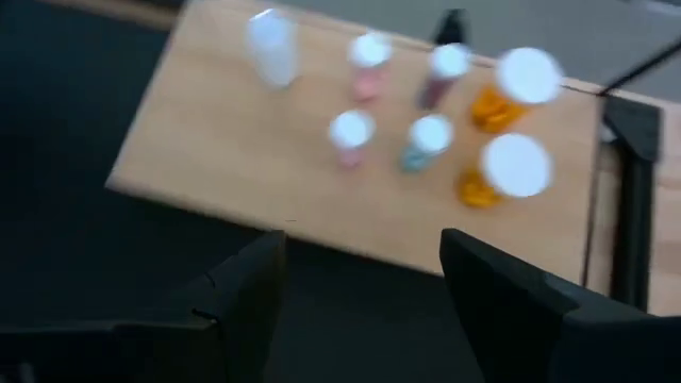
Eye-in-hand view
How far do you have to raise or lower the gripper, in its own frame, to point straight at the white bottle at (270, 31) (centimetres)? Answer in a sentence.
Measured in the wrist cam image, the white bottle at (270, 31)'s vertical distance from the end effector's aim line is 7.7 cm up.

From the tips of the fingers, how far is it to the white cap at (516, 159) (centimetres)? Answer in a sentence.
The Euclidean distance from the gripper fingertips to the white cap at (516, 159) is 16.9 cm.

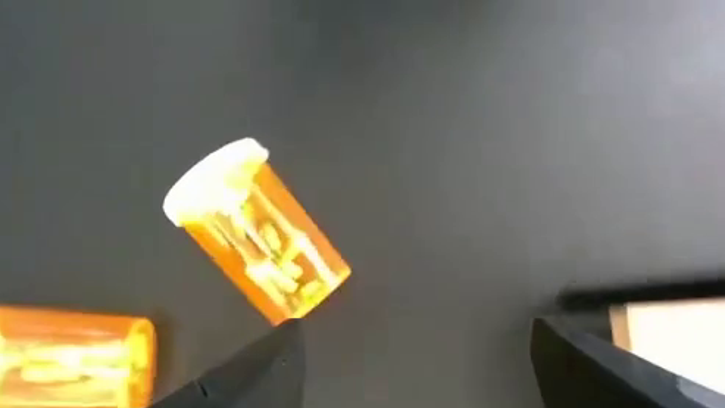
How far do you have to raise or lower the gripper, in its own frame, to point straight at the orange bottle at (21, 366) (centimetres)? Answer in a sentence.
Measured in the wrist cam image, the orange bottle at (21, 366)'s vertical distance from the end effector's aim line is 3.7 cm down.

